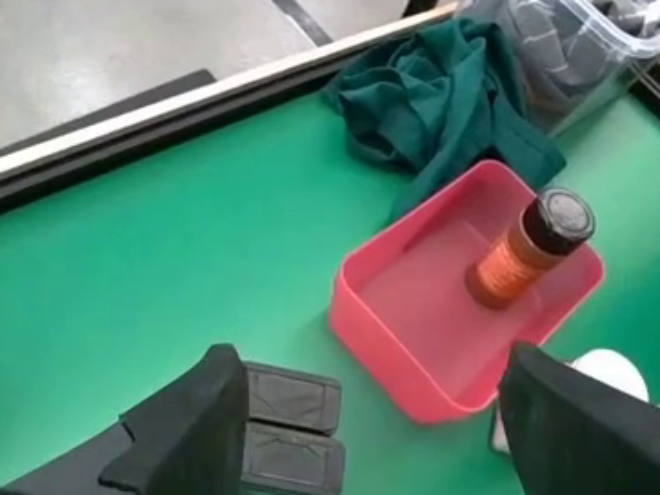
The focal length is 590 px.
<question>the pink tray located at column 431, row 304 vs the spot at pixel column 80, row 90, which is further away</question>
<answer>The spot at pixel column 80, row 90</answer>
<question>Which of the spot at pixel column 440, row 472 or the spot at pixel column 564, row 424 is the shorter distance from the camera?</question>
<answer>The spot at pixel column 564, row 424</answer>
<question>How far does the spot at pixel column 410, row 446 lie from the point of view of this shot (inches)?</question>
<answer>~15.7 inches</answer>
<question>Find the depth of the spot at pixel column 466, row 472. In inches, please.</question>
<answer>~15.8 inches</answer>
<question>What's the distance to the spot at pixel column 471, row 157 from the camera position (inches)?</question>
<answer>~19.9 inches</answer>
